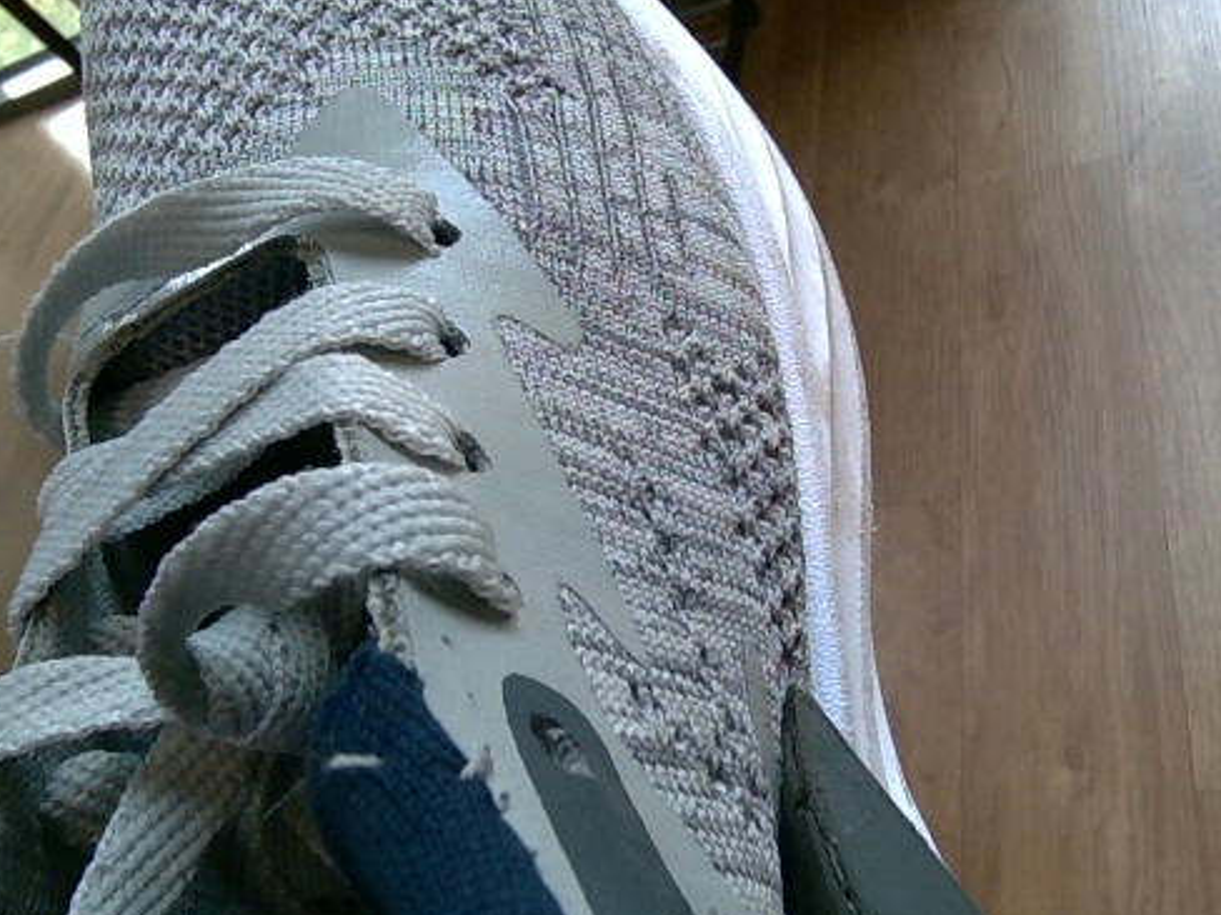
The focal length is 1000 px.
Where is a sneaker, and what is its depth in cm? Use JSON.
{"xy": [416, 566], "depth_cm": 6.5}
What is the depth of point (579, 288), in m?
0.10
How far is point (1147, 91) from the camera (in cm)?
69.8
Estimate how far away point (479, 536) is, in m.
0.07
